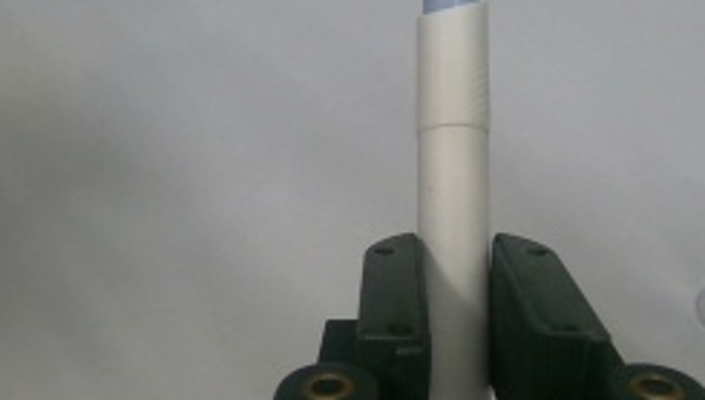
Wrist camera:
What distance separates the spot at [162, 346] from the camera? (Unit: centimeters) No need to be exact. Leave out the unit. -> 21
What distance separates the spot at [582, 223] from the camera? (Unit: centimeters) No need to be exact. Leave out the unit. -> 21
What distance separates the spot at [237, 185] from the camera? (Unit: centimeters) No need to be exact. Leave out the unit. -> 24
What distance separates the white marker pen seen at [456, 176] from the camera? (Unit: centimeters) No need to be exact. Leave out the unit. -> 9
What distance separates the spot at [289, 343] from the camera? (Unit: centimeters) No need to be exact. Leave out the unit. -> 21
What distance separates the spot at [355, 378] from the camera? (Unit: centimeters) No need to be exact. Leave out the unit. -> 7
